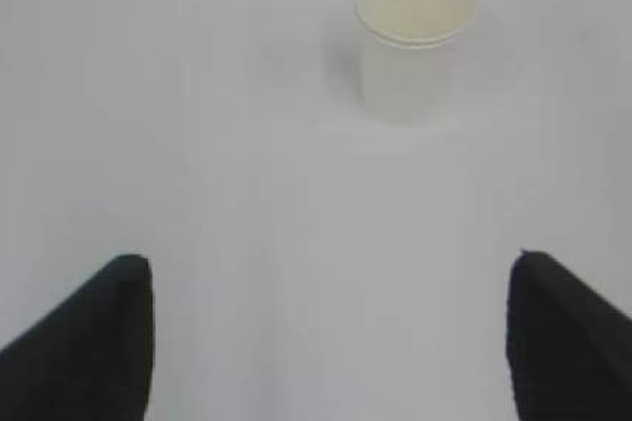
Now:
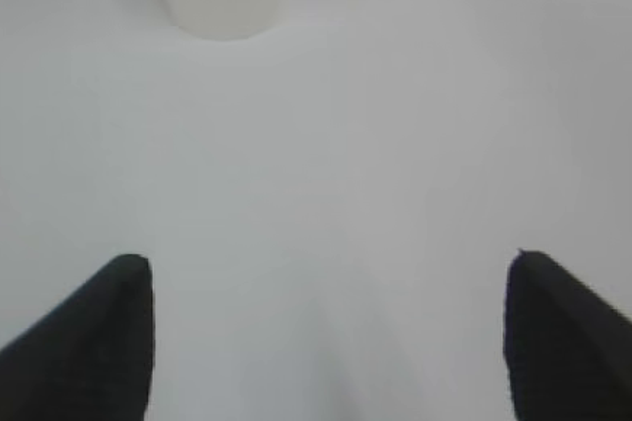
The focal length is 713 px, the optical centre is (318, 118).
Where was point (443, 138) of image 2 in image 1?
[543, 230]
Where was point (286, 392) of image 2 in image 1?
[429, 382]
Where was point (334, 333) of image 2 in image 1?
[459, 352]
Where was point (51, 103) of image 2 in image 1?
[289, 168]
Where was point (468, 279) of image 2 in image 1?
hidden
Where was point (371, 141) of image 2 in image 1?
[493, 225]
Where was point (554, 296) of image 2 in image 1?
on the gripper
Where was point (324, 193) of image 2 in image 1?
[459, 259]
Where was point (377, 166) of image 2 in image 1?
[495, 244]
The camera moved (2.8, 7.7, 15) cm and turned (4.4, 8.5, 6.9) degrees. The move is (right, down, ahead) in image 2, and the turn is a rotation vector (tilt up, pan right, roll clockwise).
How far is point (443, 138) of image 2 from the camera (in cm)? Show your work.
In image 1: (543, 230)
Lens distortion: small
Corrected for the turn = (543, 230) rotated by (-4.4, -8.5, -6.9) degrees = (448, 261)
Parallax in y = 261 − 138 = 123 px
Pixels from centre = 261 − 118 = 143 px
Depth = (focal length × move down − pixels from centre × move ahead) ÷ parallax = (713 × 7.7 − 143 × 15) ÷ 123 = (5490.1 − 2145) ÷ 123 = 3345.1 ÷ 123 = 27.2 cm
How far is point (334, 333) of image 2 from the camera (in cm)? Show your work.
In image 1: (459, 352)
Lens distortion: small
Corrected for the turn = (459, 352) rotated by (-4.4, -8.5, -6.9) degrees = (384, 396)
Parallax in y = 396 − 333 = 63 px
Pixels from centre = 396 − 118 = 278 px
Depth = (focal length × move down − pixels from centre × move ahead) ÷ parallax = (713 × 7.7 − 278 × 15) ÷ 63 = (5490.1 − 4170) ÷ 63 = 1320.1 ÷ 63 = 21.0 cm
